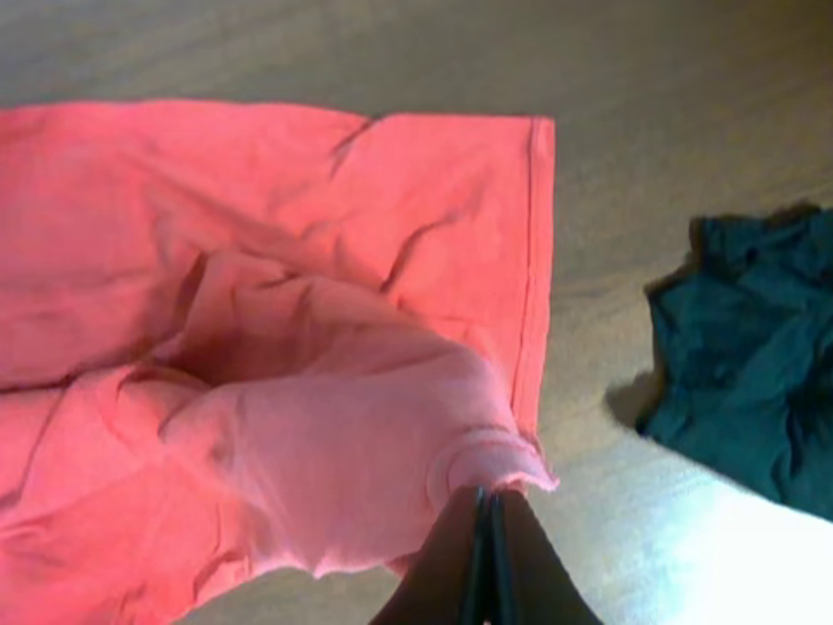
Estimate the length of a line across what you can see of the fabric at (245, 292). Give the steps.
Actual size ≈ 33.9 cm
Edge pixels: (245, 106), (245, 578)
Size in pixels = 578 − 106 = 472 px
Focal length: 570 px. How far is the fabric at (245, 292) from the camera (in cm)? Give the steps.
Distance = focal length × actual size / size in pixels = 570 × 33.9 / 472 = 40.9 cm
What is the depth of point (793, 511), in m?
0.39
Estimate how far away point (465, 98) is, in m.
0.45
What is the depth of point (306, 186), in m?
0.42
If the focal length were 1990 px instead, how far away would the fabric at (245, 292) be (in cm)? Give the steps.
Distance = focal length × actual size / size in pixels = 1990 × 33.9 / 472 = 142.9 cm
